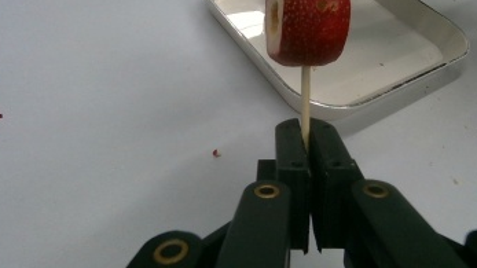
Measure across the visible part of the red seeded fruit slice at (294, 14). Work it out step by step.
Real size: about 2.5 cm
Opposite edges: (265, 14), (349, 14)
Apparent size = 349 - 265 = 84 px
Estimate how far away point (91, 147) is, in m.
0.136
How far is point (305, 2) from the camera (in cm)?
7.8
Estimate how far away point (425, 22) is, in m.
0.226
